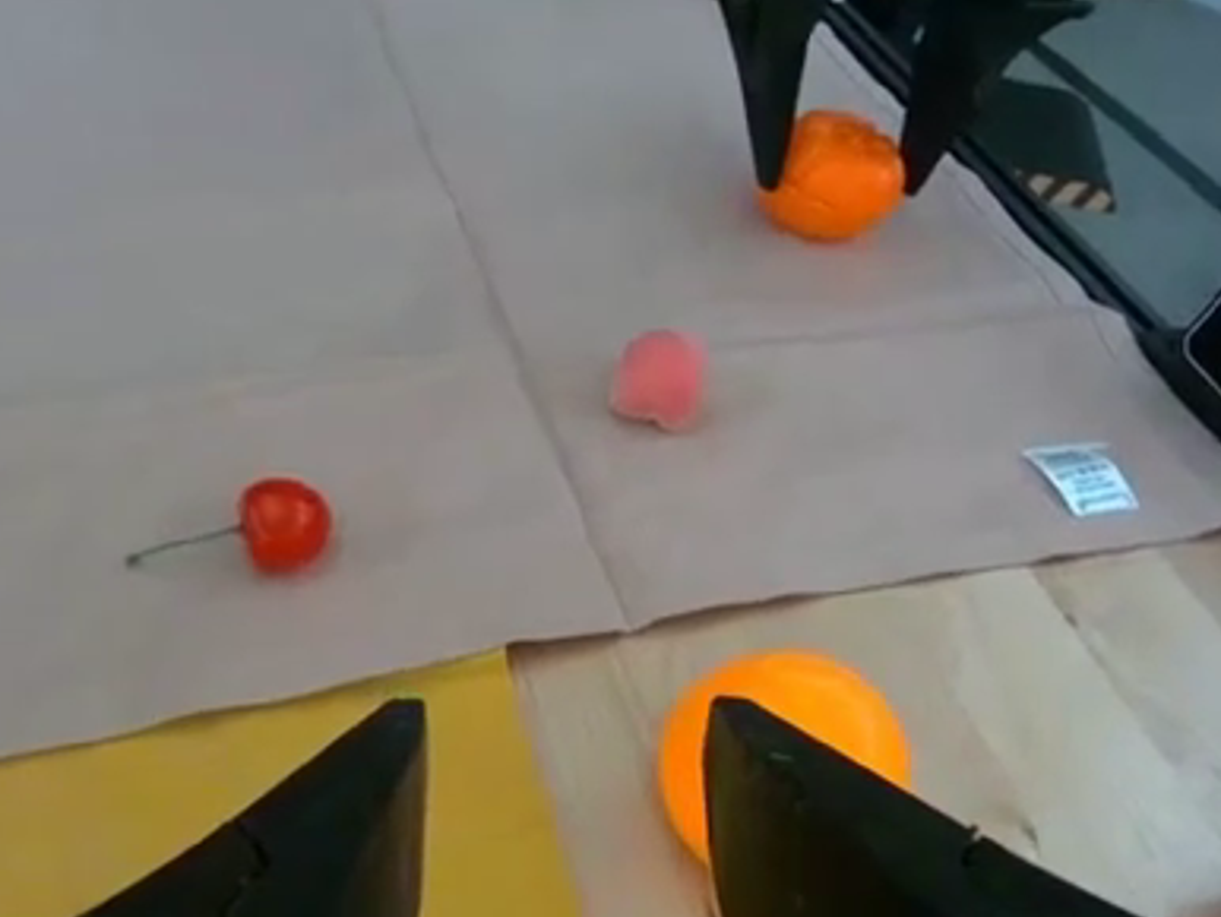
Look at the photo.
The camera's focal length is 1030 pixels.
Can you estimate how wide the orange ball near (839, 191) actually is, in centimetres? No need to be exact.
4 cm.

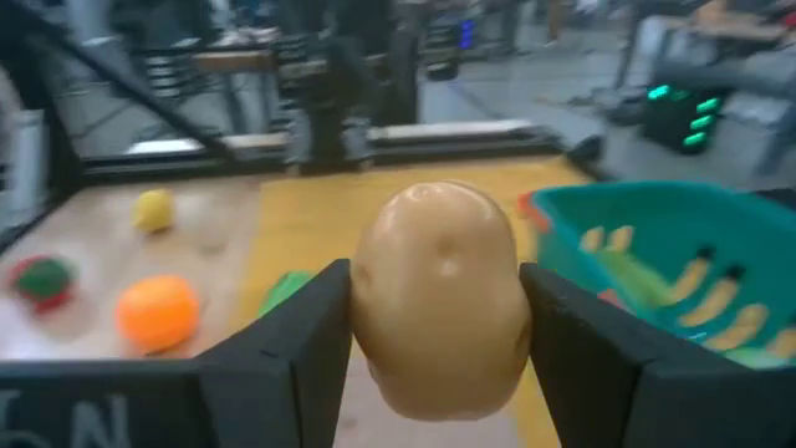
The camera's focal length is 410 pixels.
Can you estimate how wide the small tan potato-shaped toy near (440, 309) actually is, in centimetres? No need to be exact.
4 cm.

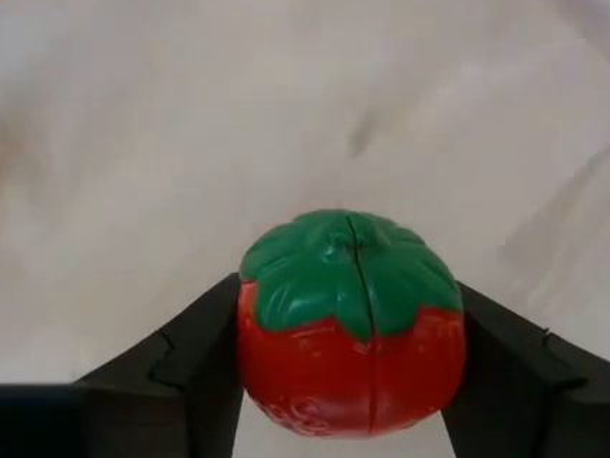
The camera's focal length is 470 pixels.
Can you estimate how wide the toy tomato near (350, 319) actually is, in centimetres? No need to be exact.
4 cm.

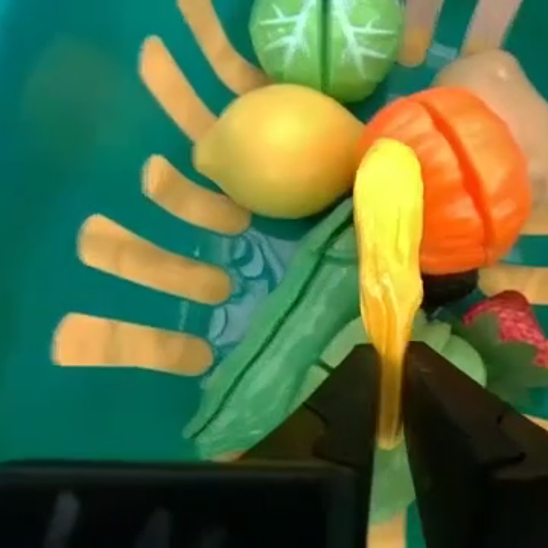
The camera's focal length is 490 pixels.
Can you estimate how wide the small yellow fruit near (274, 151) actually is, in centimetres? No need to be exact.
4 cm.

